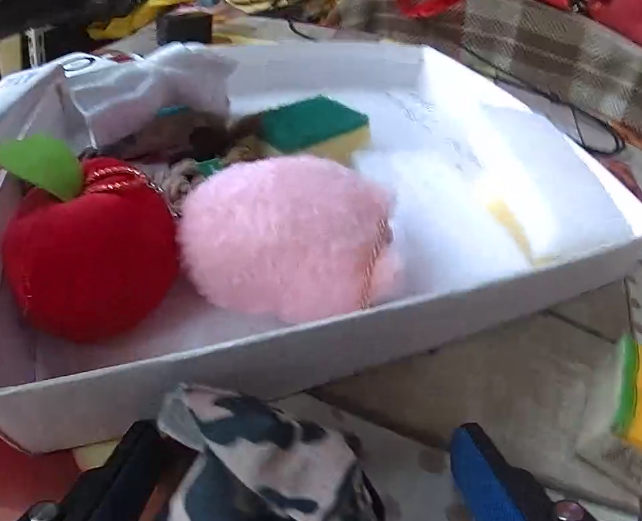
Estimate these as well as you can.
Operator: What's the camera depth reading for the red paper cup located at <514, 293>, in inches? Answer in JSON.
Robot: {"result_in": null}
Operator: Which has more distance from the camera: the red plush apple located at <84, 263> or the point at <47, 41>? Answer in JSON.
Robot: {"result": "point at <47, 41>"}
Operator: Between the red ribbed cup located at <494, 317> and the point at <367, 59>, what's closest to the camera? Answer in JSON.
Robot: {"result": null}
Operator: Point to any tray wall. Answer in JSON.
Robot: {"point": [244, 356]}
Operator: Camera distance of the point at <501, 34>, in inches? Answer in JSON.
Robot: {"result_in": 19.2}
Operator: Say the depth of the pink plush ball located at <284, 236>. Answer in inches. Answer in JSON.
Robot: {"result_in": 4.5}
Operator: closest to cam between the point at <24, 216> and the point at <477, 86>? Answer in JSON.
Robot: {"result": "point at <24, 216>"}
